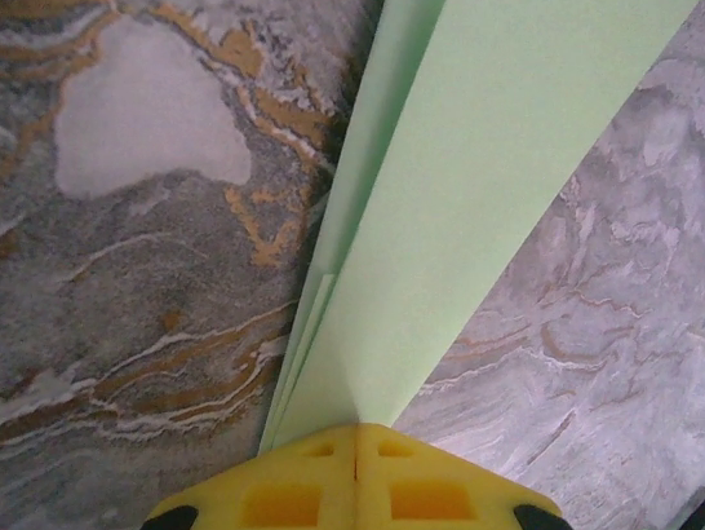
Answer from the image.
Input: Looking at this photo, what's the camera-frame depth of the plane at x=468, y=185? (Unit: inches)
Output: 3.3 in
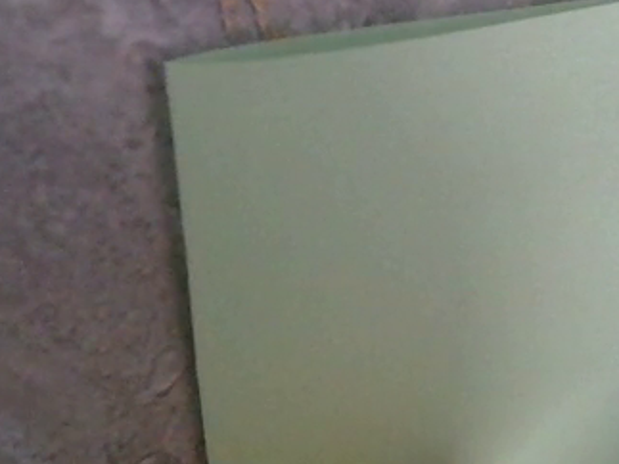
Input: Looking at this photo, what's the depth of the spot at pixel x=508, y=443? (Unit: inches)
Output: 3.8 in
